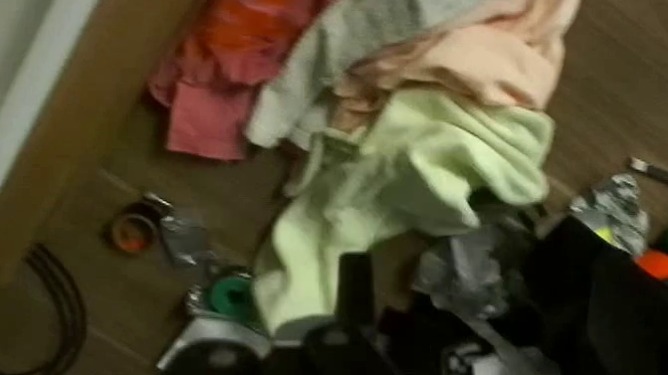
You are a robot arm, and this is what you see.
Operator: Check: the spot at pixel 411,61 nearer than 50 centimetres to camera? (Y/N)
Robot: N
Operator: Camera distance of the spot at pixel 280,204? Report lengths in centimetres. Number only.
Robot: 73.4
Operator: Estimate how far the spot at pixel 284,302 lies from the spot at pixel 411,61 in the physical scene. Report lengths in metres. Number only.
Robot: 0.254
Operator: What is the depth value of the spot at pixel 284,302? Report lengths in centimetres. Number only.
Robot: 69.0
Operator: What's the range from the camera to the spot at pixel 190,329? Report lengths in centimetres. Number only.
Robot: 78.4
